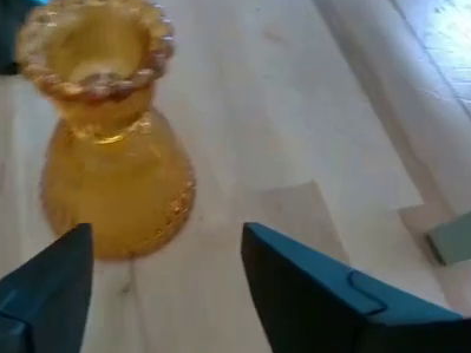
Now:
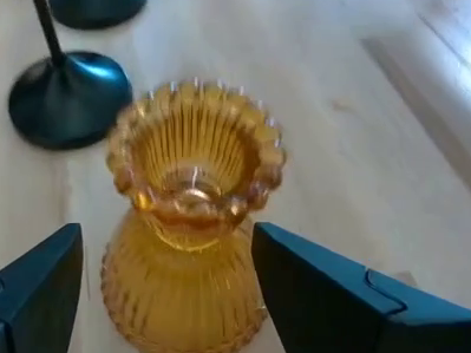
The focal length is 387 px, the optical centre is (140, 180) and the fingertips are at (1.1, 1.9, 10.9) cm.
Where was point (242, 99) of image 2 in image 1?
out of view
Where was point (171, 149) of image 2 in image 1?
[85, 49]
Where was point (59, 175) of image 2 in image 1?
[6, 98]
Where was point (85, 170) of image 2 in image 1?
[29, 91]
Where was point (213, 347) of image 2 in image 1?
[135, 244]
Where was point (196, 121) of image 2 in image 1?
[103, 22]
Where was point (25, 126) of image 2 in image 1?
out of view
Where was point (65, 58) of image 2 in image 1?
out of view
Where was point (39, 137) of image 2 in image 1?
out of view
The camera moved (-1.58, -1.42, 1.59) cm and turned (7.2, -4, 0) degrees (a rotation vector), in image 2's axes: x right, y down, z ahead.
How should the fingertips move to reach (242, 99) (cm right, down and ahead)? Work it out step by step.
Same point in image 1: out of view, so can't triangulate
Depth ≈ 8.9 cm
Right of the camera = (x - centre x) · depth / focal length = (242 - 140) · 8.9 / 387 = 2.3 cm
Down from the camera = (y - centre y) · depth / focal length = (99 - 180) · 8.9 / 387 = -1.9 cm
From the fingertips = (right, down, depth) - fingertips = (2.3, -1.9, 8.9) - (1.1, 1.9, 10.9) = (1.2, -3.8, -2.0) cm
Between the fingers? no
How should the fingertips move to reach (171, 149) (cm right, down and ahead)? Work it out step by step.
Same point in image 1: (85, 49)
Lens distortion: small
Without the rotation = (85, 49) rotated by (-7.2, 4, 0) degrees = (114, 102)
Shift in x = 114 - 171 = -57 px
Pixels from centre = 114 - 140 = -26 px
Depth = (focal length · move right - pixels from centre · move ahead) / shift = (387 · (-1.58) - (-26) · 1.59) / (-57) = (-611.46 - (-41.34)) / (-57) = -570.12 / (-57) = 10.0 cm
Right of the camera = (x - centre x) · depth / focal length = (171 - 140) · 10.0 / 387 = 0.8 cm
Down from the camera = (y - centre y) · depth / focal length = (149 - 180) · 10.0 / 387 = -0.8 cm
From the fingertips = (right, down, depth) - fingertips = (0.8, -0.8, 10.0) - (1.1, 1.9, 10.9) = (-0.3, -2.7, -0.9) cm
Between the fingers? no
